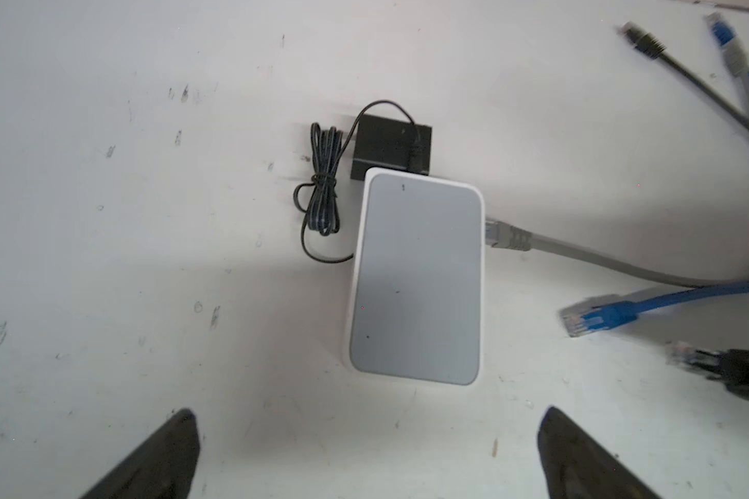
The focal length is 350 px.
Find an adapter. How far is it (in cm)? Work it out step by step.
Pixel: (389, 147)
Edges: (354, 146), (430, 154)
Apparent size = √((430 − 354)² + (154 − 146)²) = 76 px
Actual size ≈ 4.8 cm
Distance = focal length × actual size / apparent size = 350 × 4.8 / 76 = 22.1 cm
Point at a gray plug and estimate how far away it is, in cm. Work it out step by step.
Pixel: (505, 237)
Edges: (485, 231), (531, 244)
Apparent size = √((531 − 485)² + (244 − 231)²) = 48 px
Actual size ≈ 2.9 cm
Distance = focal length × actual size / apparent size = 350 × 2.9 / 48 = 21.1 cm
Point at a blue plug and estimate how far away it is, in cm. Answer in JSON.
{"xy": [590, 317], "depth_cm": 20.7}
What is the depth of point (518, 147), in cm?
26.8
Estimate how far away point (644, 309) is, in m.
0.215
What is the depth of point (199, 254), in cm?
20.0
